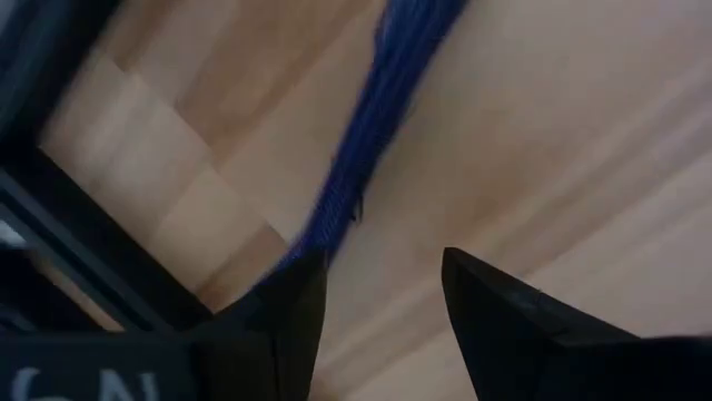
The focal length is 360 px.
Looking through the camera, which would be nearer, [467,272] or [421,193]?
[467,272]

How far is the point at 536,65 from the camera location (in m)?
0.114

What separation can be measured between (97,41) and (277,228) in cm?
9.6

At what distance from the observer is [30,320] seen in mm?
152

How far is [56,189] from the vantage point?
0.479ft

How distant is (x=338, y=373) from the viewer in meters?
0.157

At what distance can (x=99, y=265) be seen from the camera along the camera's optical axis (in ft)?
0.465

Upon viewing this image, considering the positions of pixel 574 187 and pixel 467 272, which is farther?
pixel 574 187

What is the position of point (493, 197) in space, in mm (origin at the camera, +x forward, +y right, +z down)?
(127, 48, -2)

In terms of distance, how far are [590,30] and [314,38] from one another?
8.7 centimetres

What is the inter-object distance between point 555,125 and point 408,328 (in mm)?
93

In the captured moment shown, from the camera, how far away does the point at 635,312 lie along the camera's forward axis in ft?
0.430

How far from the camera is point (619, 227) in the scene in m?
0.124

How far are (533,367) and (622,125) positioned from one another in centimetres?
9.3

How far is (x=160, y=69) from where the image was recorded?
13.2 centimetres

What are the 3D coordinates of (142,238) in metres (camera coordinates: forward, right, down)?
(0.153, -0.092, 0.015)
